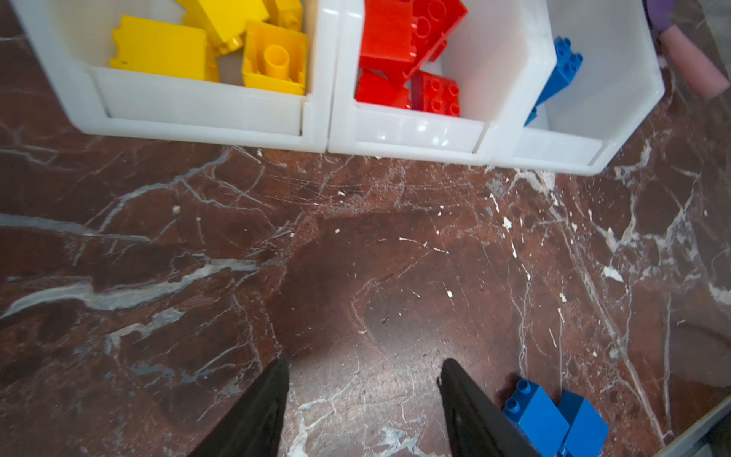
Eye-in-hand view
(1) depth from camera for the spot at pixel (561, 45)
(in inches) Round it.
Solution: 9
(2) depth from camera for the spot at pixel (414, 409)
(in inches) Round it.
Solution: 7
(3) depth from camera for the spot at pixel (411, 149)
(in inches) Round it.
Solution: 7
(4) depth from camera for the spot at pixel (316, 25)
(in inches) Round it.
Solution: 5
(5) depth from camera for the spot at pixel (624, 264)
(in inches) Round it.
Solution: 10
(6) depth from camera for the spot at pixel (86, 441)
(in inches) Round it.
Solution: 5
